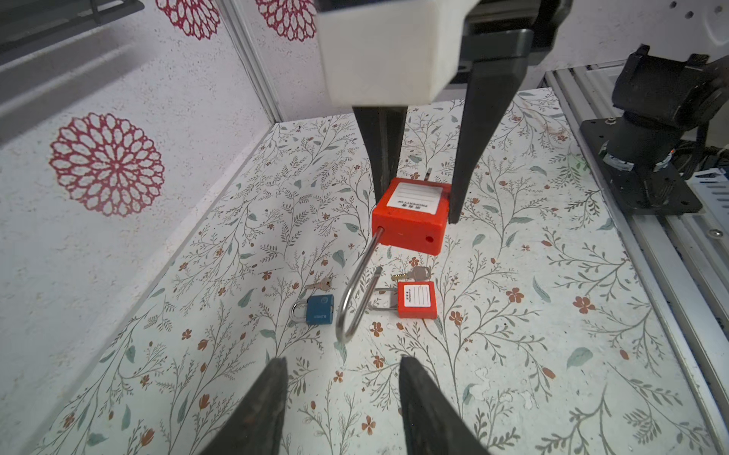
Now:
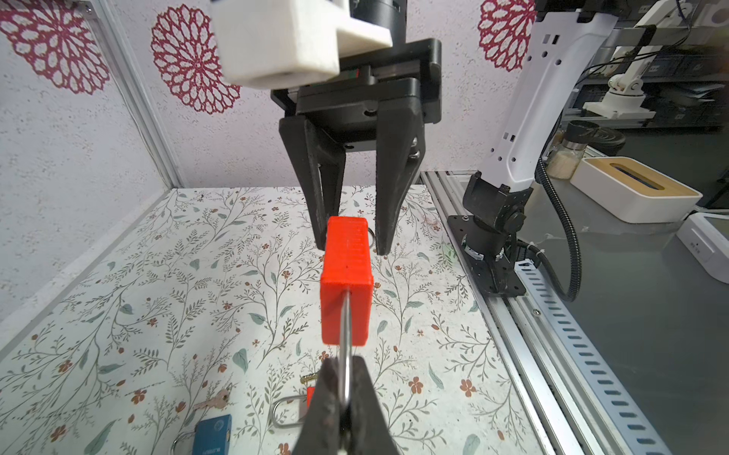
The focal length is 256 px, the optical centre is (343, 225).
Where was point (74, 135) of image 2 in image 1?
[202, 78]
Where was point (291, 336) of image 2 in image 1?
hidden
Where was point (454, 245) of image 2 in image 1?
[587, 156]
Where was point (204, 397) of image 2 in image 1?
[312, 281]
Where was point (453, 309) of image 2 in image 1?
[575, 226]
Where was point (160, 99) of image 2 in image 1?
[259, 35]
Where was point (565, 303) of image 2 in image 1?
out of view
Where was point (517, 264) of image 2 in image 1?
[695, 175]
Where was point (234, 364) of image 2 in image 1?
[333, 260]
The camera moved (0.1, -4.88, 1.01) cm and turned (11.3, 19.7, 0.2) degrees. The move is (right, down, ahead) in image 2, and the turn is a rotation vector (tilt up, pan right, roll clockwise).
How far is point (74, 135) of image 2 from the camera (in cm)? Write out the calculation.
Match in image 1: (202, 78)
Lens distortion: small, but non-square pixels can throw off triangulation
Estimated depth ≈ 51.3 cm
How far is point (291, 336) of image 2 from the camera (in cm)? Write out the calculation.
Match in image 1: hidden, so can't triangulate
Estimated depth ≈ 37.8 cm
